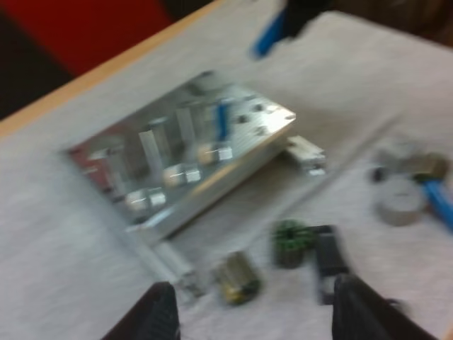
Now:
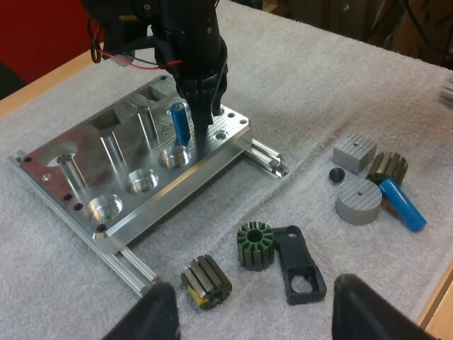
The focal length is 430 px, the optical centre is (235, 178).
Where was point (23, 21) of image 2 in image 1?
[78, 16]
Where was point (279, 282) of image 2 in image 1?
[313, 281]
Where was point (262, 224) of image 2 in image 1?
[297, 223]
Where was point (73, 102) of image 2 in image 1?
[120, 96]
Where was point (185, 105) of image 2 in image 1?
[228, 100]
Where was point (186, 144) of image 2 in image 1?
[225, 140]
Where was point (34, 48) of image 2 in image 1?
[87, 43]
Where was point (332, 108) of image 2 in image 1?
[377, 105]
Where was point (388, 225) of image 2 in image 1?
[429, 228]
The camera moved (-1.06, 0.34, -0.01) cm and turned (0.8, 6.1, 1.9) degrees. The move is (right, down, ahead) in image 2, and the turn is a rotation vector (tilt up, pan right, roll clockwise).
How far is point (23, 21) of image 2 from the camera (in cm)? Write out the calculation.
Match in image 1: (78, 16)
Lens distortion: small
Corrected for the turn = (78, 16) rotated by (-0.8, -6.1, -1.9) degrees = (19, 22)
Parallax in x = 19 − 23 = -4 px, too small to triangulate
Depth by eye ≈ 100.1 cm
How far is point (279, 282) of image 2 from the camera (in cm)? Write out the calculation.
Match in image 1: (313, 281)
Lens distortion: small
Corrected for the turn = (313, 281) rotated by (-0.8, -6.1, -1.9) degrees = (270, 284)
Parallax in x = 270 − 279 = -9 px, too small to triangulate
Depth by eye ≈ 44.9 cm
